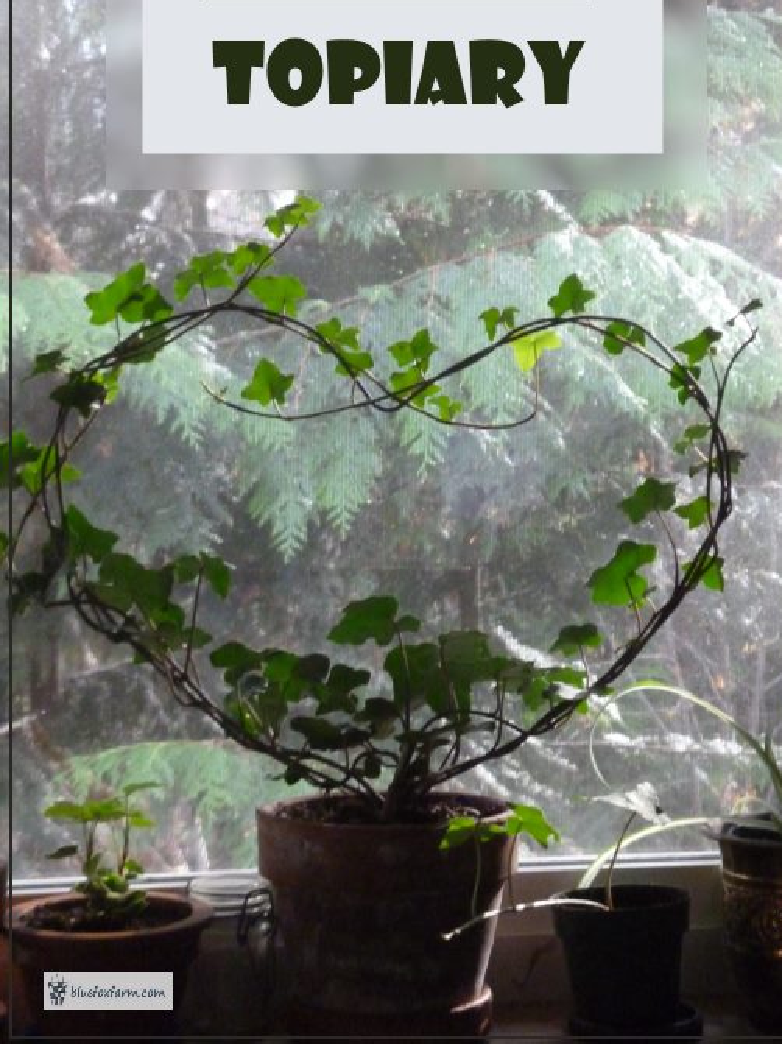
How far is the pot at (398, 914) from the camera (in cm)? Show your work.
Edges: (258, 869), (512, 869)
Physical size ≈ 16.1 cm
Apparent size = 512 - 258 = 254 px
Focal length ≈ 2490 px
Depth = focal length * physical size / apparent size = 2490 * 16.1 / 254 = 157.8 cm
